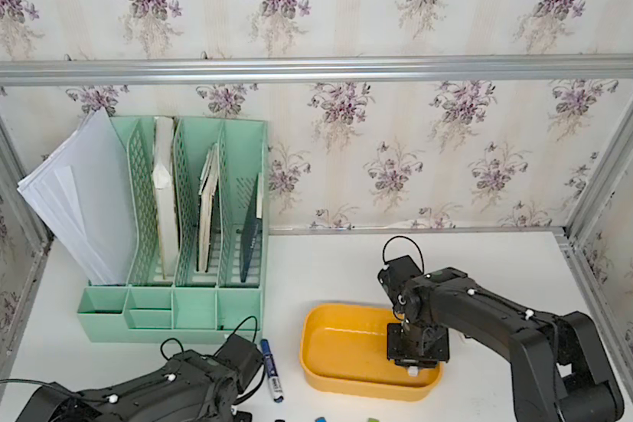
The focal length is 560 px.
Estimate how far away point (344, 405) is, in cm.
96.8
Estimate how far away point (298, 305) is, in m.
1.11
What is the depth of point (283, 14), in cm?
93.1
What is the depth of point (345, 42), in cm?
96.8
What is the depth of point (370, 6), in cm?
91.9
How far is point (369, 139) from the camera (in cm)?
111.1
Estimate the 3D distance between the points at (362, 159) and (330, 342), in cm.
38.4
